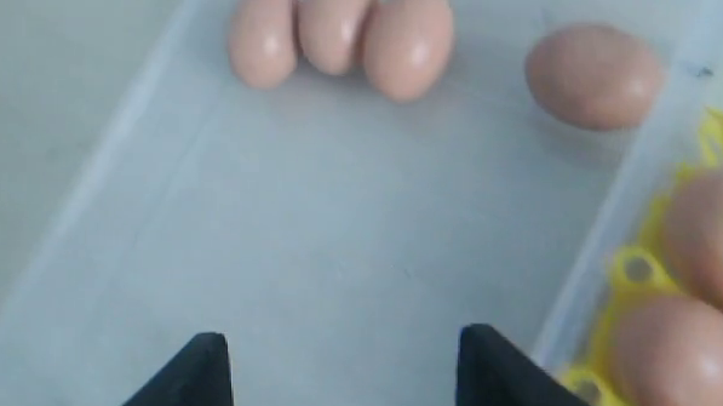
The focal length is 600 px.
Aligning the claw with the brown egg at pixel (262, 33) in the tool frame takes 3.8 centimetres left and 4.9 centimetres up.
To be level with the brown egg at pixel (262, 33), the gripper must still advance 23.1 centimetres.
